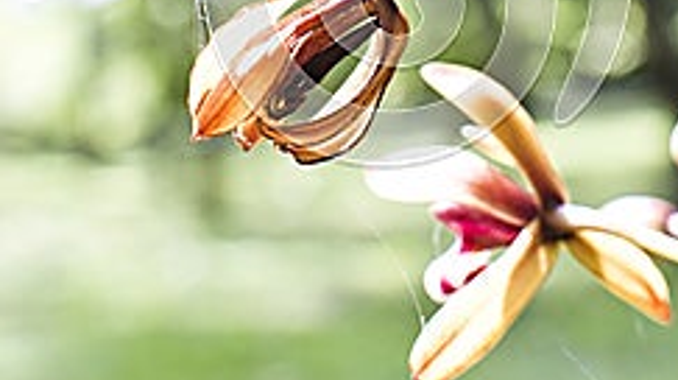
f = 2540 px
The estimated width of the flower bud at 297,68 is 2.4 centimetres.
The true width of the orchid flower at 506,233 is 3.9 centimetres.
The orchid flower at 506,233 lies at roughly 39.8 centimetres from the camera.
